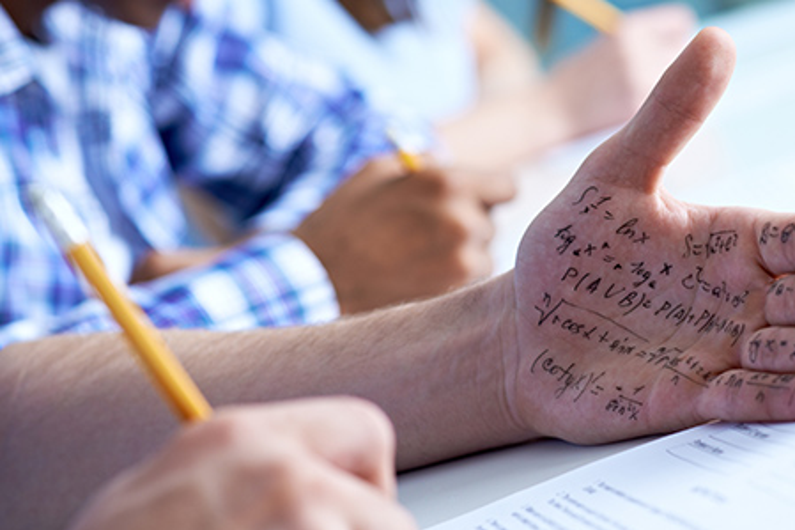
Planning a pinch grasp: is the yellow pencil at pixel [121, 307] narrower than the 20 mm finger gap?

yes

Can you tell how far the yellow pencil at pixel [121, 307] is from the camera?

Close to 475 mm.

